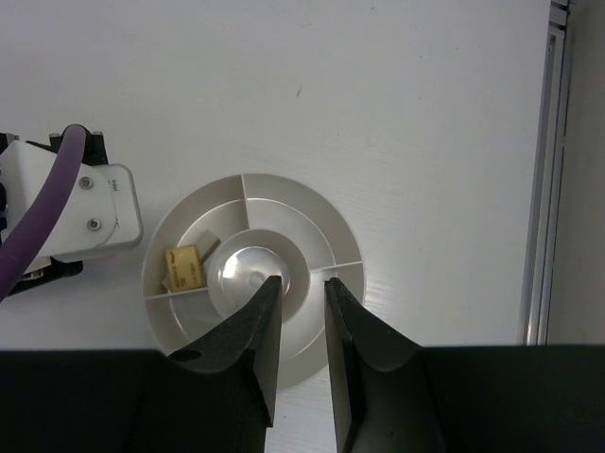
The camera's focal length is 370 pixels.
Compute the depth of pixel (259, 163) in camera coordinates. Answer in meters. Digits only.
0.353
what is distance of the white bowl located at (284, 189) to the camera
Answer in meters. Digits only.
0.262
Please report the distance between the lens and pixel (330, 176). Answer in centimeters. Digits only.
36.3
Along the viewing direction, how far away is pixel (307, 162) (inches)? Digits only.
14.2
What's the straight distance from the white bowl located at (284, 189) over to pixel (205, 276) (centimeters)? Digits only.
8.3
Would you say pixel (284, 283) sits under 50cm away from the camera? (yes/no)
Yes
